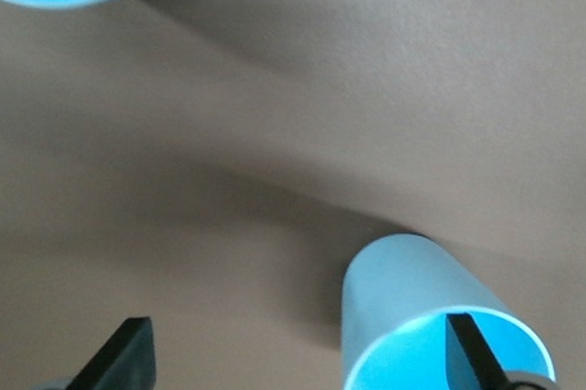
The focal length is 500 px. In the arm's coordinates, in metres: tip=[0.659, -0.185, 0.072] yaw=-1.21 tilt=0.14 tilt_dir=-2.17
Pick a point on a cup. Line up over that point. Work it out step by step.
Cup: at (403, 285)
Going straight down, the gripper lands at: (296, 223)
Gap right in the picture ≈ 0.040 m
Gap up in the picture ≈ -0.001 m
Picture right, in the arm's axes = (cos(yaw), sin(yaw)) = (cos(-1.21), sin(-1.21)) = (0.353, -0.936)
Picture up, in the arm's axes = (-sin(yaw), cos(yaw)) = (0.936, 0.353)
Move = gap right × picture right + gap up × picture up = 0.040 × (0.353, -0.936) + (-0.001) × (0.936, 0.353) = (0.013, -0.038) m
New position = tip + move = (0.659, -0.185) + (0.013, -0.038) = (0.672, -0.223) m
Distance to move = √(0.013² + (-0.038)²) = 0.040 m
Already lined up (within 0.02 m)? 0.040 ≥ 0.02, so no
